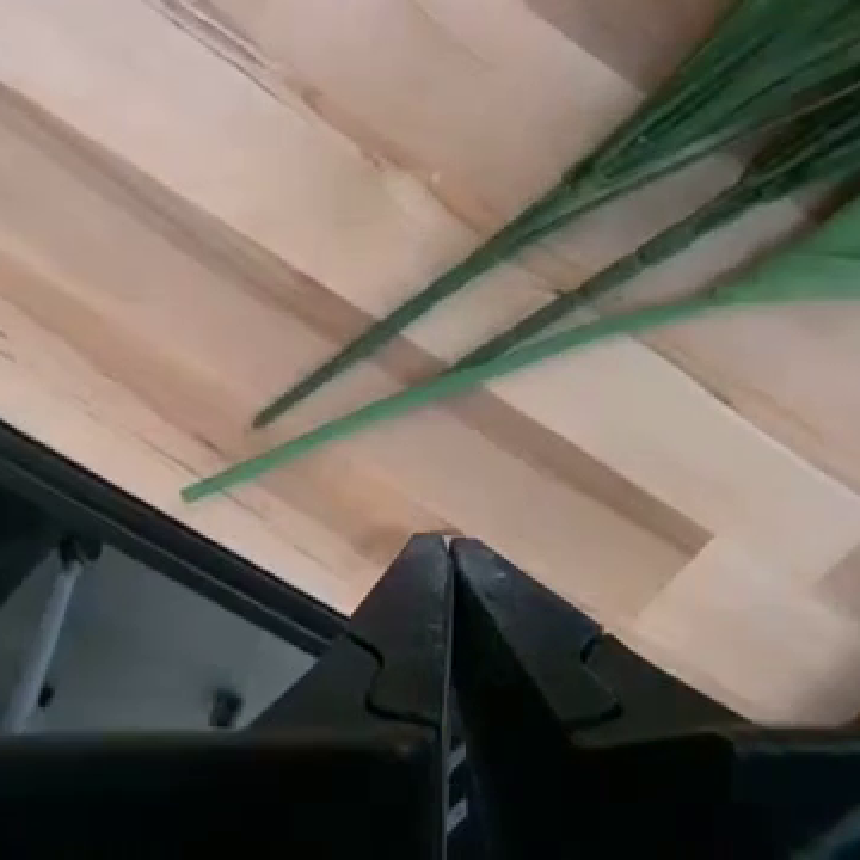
- Moving forward 15 cm along where it's aimed, does the hand stay short of the green stem at (574,338)? (yes/no)
- No
- teleop check: sideways distance from claw to the green stem at (574,338)?
- About 4.2 cm to the right, I think.
